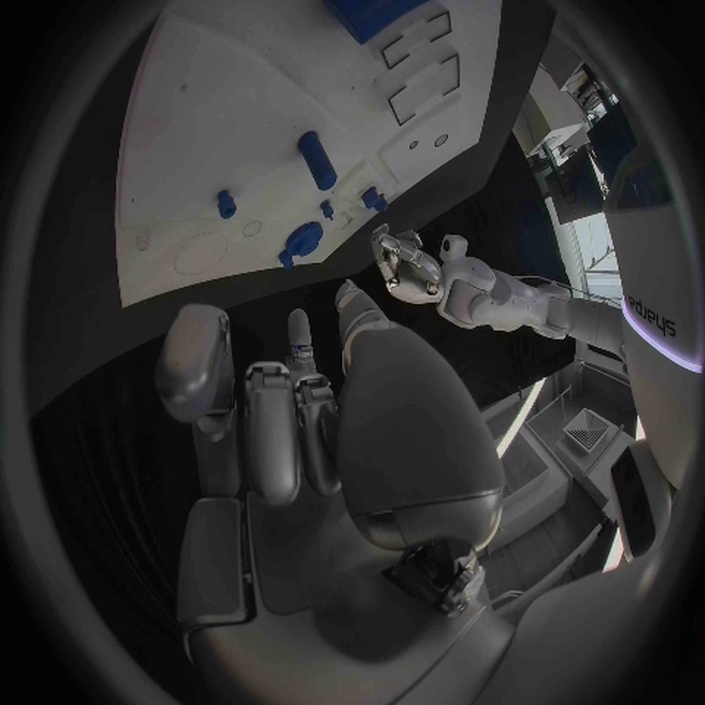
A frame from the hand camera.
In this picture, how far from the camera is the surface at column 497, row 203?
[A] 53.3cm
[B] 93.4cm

B

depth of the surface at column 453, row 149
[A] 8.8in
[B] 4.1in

A

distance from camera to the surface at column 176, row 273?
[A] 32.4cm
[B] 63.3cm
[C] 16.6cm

C

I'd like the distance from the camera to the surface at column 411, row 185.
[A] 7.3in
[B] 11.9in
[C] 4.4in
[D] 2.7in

B

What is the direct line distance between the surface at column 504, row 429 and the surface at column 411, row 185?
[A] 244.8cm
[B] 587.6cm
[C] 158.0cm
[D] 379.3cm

A

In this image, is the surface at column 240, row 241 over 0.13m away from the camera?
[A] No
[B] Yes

B

